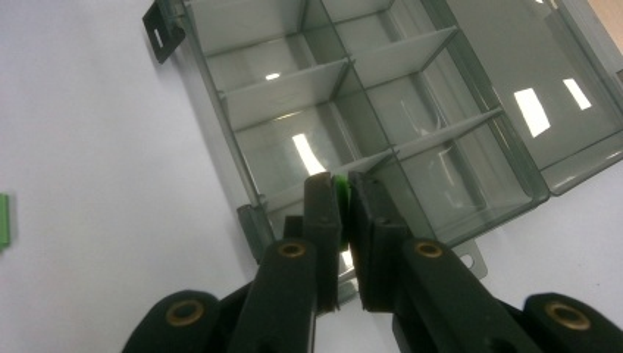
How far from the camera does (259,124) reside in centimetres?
17.4

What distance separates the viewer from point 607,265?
0.189 metres

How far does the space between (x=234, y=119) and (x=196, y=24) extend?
4.5cm

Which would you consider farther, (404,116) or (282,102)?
(404,116)

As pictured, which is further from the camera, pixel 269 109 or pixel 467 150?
pixel 467 150

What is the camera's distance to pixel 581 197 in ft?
0.644

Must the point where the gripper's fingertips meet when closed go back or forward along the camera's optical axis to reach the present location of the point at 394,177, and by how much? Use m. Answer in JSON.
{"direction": "forward", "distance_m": 0.034}

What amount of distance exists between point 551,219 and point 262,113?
18.1 cm

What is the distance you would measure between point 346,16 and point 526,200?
0.473ft

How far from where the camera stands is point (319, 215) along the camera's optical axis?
7.4cm

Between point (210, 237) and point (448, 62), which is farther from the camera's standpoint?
point (448, 62)

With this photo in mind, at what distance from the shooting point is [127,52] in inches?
6.85

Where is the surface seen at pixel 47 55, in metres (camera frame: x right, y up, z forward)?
(-0.138, 0.064, 0.167)

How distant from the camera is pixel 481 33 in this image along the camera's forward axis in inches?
8.29

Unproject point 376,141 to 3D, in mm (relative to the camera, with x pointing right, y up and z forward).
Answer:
(32, 17, 151)

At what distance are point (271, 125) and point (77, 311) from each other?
12.6 centimetres

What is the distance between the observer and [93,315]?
0.144 metres

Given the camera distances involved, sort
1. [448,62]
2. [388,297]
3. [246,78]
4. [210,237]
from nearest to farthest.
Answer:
1. [388,297]
2. [210,237]
3. [246,78]
4. [448,62]

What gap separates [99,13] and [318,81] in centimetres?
13.1

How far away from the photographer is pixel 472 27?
21.0 centimetres

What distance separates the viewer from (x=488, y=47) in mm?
209

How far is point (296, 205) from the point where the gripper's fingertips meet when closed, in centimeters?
5.6

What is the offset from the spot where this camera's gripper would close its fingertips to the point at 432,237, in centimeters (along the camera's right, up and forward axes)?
(4.3, -1.7, 2.3)

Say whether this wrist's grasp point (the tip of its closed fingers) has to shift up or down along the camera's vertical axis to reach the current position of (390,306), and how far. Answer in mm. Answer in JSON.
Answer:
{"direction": "down", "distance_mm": 22}

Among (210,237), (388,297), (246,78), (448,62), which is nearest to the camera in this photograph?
(388,297)

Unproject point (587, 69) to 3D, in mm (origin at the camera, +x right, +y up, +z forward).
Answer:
(188, 73, 215)

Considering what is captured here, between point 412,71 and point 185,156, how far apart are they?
0.458ft
